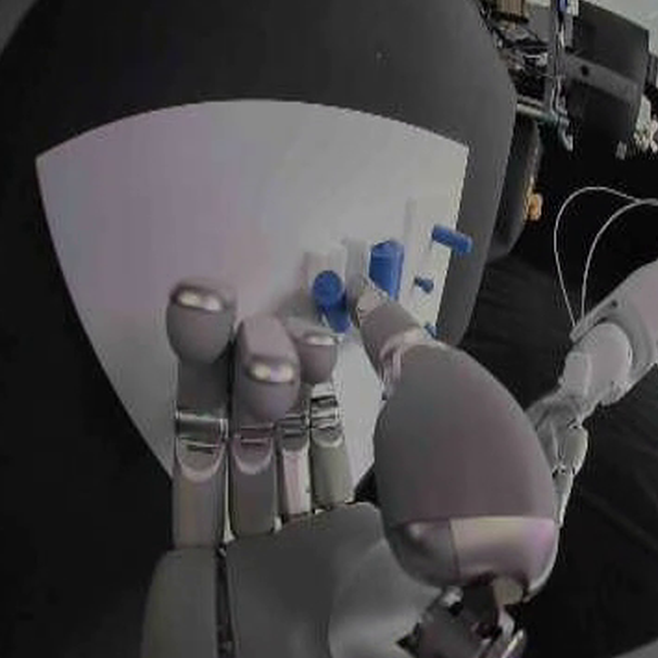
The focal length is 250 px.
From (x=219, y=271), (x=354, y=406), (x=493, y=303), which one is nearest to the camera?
(x=219, y=271)

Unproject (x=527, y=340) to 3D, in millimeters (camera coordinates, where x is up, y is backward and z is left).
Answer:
(-29, -1349, -1331)

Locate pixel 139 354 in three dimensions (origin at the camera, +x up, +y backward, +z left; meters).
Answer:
(-0.007, -0.092, 0.083)

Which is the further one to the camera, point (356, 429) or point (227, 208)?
point (356, 429)

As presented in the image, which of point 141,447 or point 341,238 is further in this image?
point 341,238

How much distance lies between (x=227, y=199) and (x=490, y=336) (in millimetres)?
1627

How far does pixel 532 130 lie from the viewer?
0.881 m

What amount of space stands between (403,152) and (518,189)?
1384 mm

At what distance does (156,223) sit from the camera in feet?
0.276

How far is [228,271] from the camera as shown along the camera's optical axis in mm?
115

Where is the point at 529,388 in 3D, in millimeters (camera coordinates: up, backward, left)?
(-238, -1072, -1095)

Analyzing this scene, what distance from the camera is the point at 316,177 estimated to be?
133mm

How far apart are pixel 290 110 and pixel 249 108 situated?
22 millimetres

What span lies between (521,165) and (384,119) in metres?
1.400

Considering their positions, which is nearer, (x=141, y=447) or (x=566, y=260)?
(x=141, y=447)

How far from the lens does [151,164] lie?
2.97 inches

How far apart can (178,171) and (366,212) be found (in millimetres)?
123

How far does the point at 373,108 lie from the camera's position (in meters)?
0.147

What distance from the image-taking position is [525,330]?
141.5cm

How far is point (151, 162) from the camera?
7.5 centimetres

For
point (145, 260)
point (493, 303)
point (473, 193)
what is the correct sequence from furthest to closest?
point (493, 303)
point (473, 193)
point (145, 260)

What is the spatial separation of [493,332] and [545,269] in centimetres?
178.6

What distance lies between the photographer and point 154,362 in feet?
0.322
